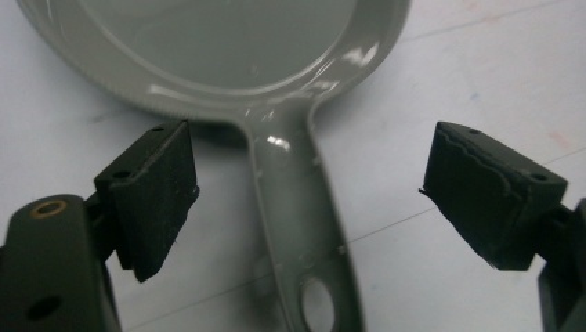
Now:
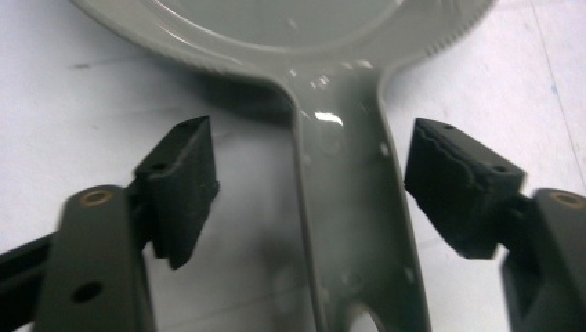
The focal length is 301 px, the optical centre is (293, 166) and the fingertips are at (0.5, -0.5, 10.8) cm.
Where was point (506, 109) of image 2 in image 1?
[435, 116]
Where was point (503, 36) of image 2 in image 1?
[425, 58]
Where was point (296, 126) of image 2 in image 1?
[249, 152]
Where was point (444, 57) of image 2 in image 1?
[378, 80]
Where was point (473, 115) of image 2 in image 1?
[406, 124]
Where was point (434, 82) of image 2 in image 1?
[372, 101]
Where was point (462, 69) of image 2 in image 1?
[394, 88]
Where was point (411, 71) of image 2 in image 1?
[352, 95]
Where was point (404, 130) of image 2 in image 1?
[349, 143]
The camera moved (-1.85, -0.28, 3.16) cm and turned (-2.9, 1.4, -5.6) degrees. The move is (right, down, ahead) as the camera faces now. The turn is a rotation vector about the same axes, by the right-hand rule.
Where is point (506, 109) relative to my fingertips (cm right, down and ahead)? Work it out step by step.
Match in image 1: (435, 116)
Lens distortion: small
Corrected for the turn = (435, 116) rotated by (2.9, -1.4, 5.6) degrees = (432, 115)
Parallax in x = 432 - 506 = -74 px
Pixels from centre = 432 - 293 = 139 px
Depth = (focal length * move right - pixels from centre * move ahead) / parallax = (301 * (-1.85) - 139 * 3.16) / (-74) = (-556.85 - 439.24) / (-74) = -996.09 / (-74) = 13.5 cm
Right of the camera ≈ 9.7 cm
Down from the camera ≈ -2.6 cm
From the fingertips = (right, down, depth) - fingertips = (9.7, -2.6, 13.5) - (0.5, -0.5, 10.8) = (9.2, -2.1, 2.7) cm
Between the fingers? no
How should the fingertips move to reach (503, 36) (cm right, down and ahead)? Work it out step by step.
Match in image 1: (425, 58)
Lens distortion: small
Corrected for the turn = (425, 58) rotated by (2.9, -1.4, 5.6) degrees = (429, 55)
Parallax in x = 429 - 503 = -74 px
Pixels from centre = 429 - 293 = 136 px
Depth = (focal length * move right - pixels from centre * move ahead) / parallax = (301 * (-1.85) - 136 * 3.16) / (-74) = (-556.85 - 429.76) / (-74) = -986.61 / (-74) = 13.3 cm
Right of the camera = (x - centre x) * depth / focal length = (503 - 293) * 13.3 / 301 = 9.3 cm
Down from the camera = (y - centre y) * depth / focal length = (36 - 166) * 13.3 / 301 = -5.7 cm
From the fingertips = (right, down, depth) - fingertips = (9.3, -5.7, 13.3) - (0.5, -0.5, 10.8) = (8.8, -5.2, 2.5) cm
Between the fingers? no
